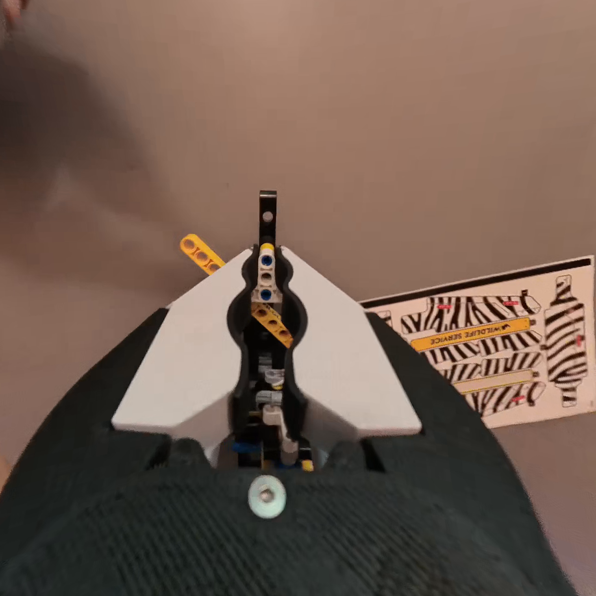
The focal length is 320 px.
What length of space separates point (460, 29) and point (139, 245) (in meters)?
0.210

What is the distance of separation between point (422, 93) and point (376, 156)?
1.57 inches

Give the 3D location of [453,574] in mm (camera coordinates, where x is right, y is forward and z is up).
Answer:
(20, 47, -37)

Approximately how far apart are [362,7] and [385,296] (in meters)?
0.156

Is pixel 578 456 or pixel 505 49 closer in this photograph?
pixel 505 49

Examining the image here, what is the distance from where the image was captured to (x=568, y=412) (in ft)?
0.763

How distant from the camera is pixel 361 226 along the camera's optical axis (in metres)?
0.189

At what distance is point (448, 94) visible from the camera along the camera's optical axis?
0.570ft

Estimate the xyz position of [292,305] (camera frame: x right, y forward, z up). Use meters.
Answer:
(-0.002, 0.104, -0.002)

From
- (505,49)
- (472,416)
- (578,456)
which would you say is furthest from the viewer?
(578,456)

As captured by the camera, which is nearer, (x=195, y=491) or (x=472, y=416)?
(x=195, y=491)

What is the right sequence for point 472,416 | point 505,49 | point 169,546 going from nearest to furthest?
point 169,546 → point 472,416 → point 505,49

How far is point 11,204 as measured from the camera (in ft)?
0.542

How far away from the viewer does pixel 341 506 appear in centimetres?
5.2

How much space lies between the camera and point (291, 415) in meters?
0.078

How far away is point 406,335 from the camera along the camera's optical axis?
209 mm

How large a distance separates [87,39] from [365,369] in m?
0.209

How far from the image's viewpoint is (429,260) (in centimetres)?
19.8

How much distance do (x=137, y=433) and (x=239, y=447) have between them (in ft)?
0.402

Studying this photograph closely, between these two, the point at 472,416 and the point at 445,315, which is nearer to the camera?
the point at 472,416

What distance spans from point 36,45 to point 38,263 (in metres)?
0.117

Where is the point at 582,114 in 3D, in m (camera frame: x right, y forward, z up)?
(0.155, 0.183, 0.102)

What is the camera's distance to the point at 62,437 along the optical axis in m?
0.059
